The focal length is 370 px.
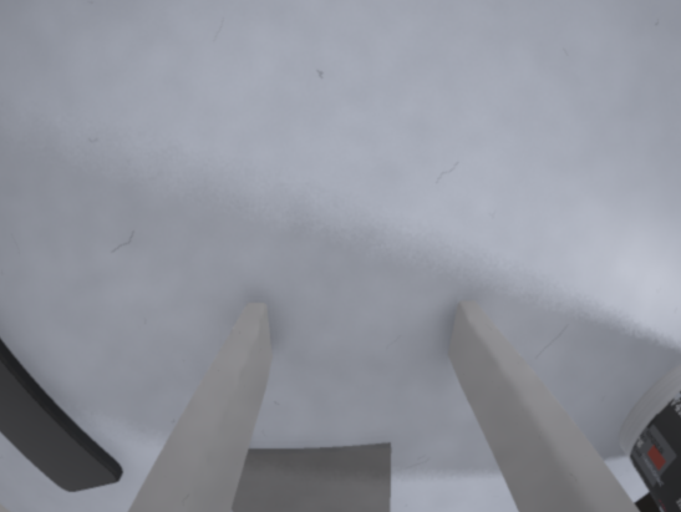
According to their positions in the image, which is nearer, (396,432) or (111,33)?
(111,33)

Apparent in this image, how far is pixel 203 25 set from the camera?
8.5cm

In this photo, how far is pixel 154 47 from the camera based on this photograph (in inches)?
3.42

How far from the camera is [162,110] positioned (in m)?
0.094

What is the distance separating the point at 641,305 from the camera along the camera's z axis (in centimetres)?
12.2

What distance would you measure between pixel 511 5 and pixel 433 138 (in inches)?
1.91

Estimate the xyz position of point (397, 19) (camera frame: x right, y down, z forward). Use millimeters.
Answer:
(16, -64, 86)

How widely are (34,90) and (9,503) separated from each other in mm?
393

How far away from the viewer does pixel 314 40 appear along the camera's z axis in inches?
3.49

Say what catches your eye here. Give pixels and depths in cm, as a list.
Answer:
- tile [315, 491]: 15.3 cm
- phone [13, 391]: 12.7 cm

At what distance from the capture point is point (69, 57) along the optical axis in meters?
0.085

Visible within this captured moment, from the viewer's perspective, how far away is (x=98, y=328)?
121mm

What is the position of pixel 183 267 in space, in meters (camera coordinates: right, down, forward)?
(-0.050, 0.003, 0.112)

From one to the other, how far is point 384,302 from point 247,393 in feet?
0.170

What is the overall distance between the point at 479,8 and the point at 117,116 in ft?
0.362

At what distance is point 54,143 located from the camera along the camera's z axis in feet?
0.312
